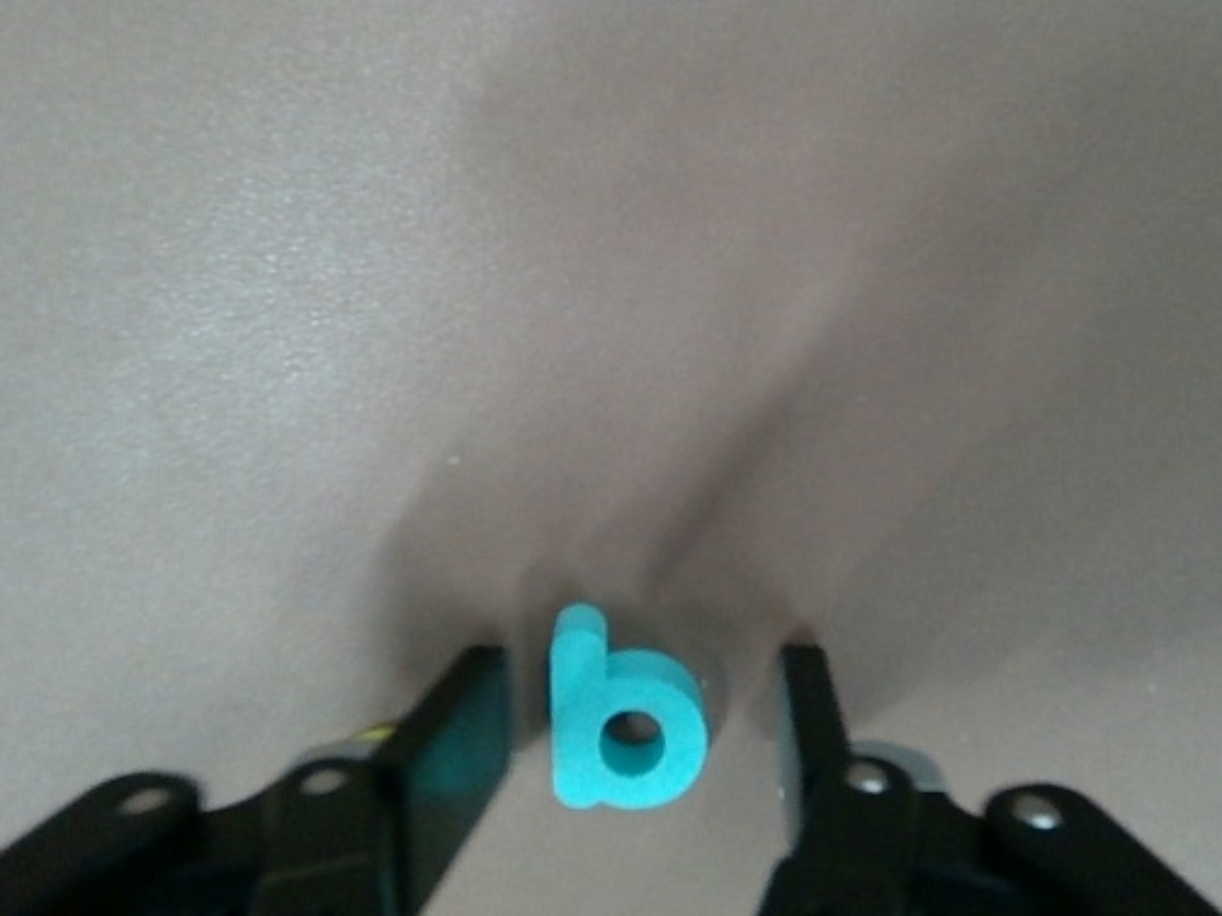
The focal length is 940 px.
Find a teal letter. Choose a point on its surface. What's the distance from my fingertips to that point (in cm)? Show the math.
Where the fingertips would meet: pixel (646, 698), depth: about 16.4 cm
Teal letter: pixel (601, 766), depth: about 15.0 cm
Forward = object depth - fingertip depth = 15.0 - 16.4 = -1.4 cm
Right of the fingertips: about -0.6 cm
Down from the fingertips: about 0.6 cm
Distance = sqrt(forward^2 + right^2 + down^2) = sqrt((-1.4)^2 + (-0.6)^2 + 0.6^2) = 1.6 cm
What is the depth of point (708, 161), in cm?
13.7
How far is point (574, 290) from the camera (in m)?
0.141
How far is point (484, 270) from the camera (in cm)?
13.9
